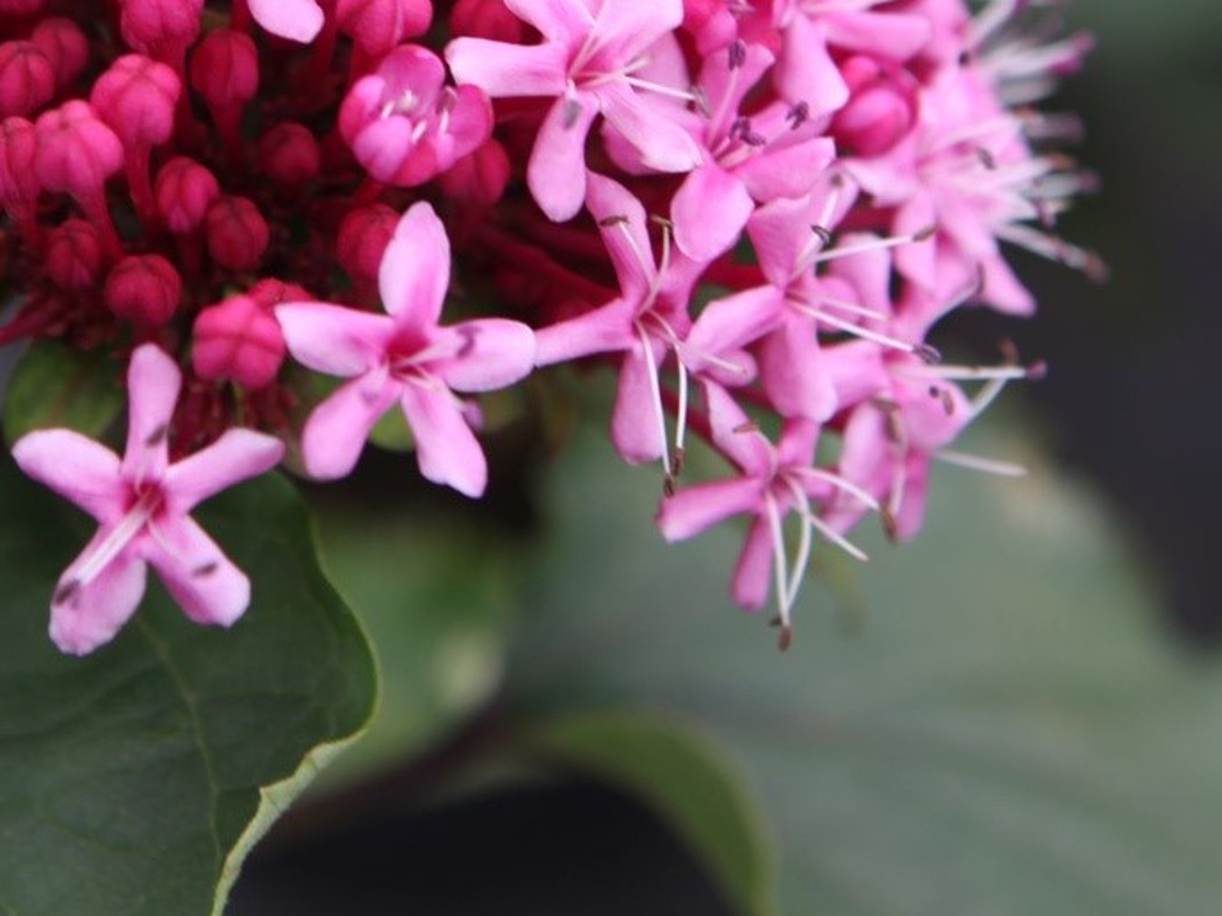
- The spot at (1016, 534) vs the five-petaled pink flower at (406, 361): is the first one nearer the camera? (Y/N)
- N.
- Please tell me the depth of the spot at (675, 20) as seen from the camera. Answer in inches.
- ~8.7 inches.
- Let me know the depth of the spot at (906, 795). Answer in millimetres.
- ~302 millimetres.
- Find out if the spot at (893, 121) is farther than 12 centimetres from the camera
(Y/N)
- Y.
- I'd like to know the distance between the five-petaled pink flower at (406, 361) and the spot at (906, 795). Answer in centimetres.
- ~10.7 centimetres.
